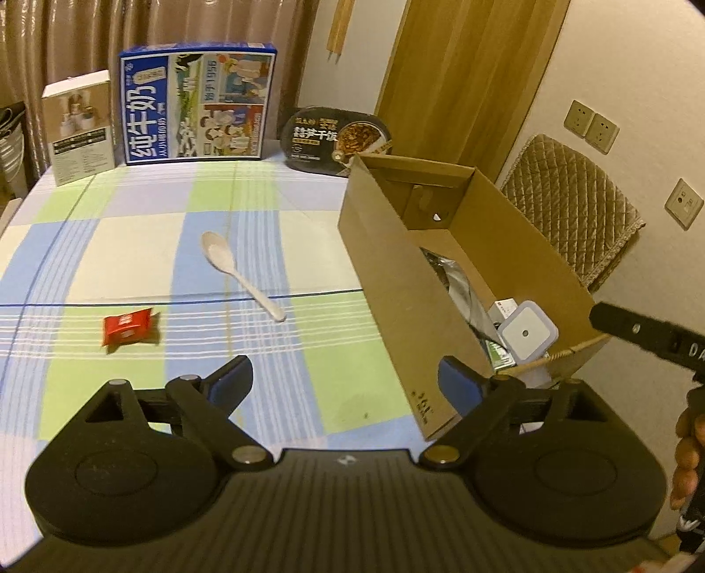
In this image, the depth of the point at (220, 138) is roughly 0.54 m.
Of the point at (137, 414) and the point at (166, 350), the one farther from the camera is the point at (166, 350).
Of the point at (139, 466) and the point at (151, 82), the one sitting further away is the point at (151, 82).
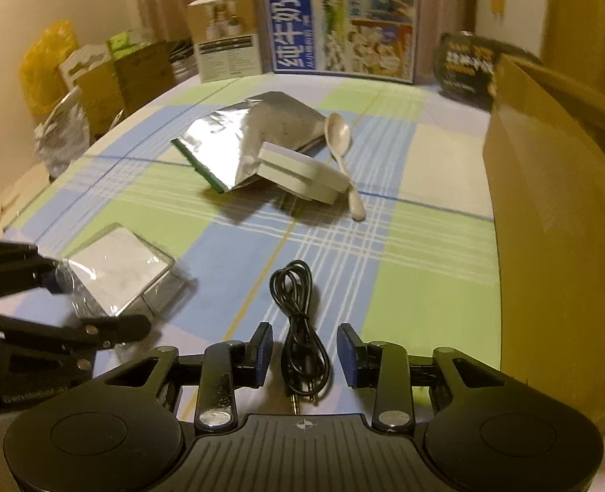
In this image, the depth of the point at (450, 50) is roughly 0.38 m.
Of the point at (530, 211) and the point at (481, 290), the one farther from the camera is the point at (481, 290).
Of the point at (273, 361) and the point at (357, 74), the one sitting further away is the point at (357, 74).
